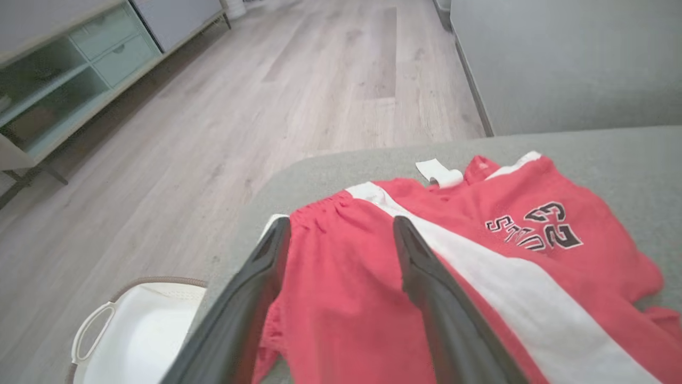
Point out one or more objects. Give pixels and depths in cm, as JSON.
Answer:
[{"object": "printed number", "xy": [543, 226], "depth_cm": 18.4}, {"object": "white basket", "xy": [144, 330], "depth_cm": 53.7}, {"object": "wooden floor", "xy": [266, 106], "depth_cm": 123.1}]

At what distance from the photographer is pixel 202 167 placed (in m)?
1.02

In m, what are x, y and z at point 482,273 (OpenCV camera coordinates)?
(0.065, 0.032, 0.120)

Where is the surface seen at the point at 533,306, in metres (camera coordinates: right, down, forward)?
(0.084, 0.045, 0.112)

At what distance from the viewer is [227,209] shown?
857 mm

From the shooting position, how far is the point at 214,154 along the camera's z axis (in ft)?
3.49

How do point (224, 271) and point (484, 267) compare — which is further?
point (224, 271)

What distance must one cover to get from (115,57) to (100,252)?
3.853 feet

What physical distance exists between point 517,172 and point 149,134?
1599 mm

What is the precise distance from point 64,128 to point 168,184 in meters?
0.72

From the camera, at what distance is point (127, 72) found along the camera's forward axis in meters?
1.42

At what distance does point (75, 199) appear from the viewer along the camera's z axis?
1.06 metres

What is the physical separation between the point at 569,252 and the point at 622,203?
9.0 centimetres

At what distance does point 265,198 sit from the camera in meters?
0.31

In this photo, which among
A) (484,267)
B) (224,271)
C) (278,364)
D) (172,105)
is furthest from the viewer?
(172,105)

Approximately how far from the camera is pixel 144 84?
182.5 centimetres

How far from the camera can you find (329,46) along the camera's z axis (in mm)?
1564

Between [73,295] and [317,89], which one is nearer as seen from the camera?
[73,295]
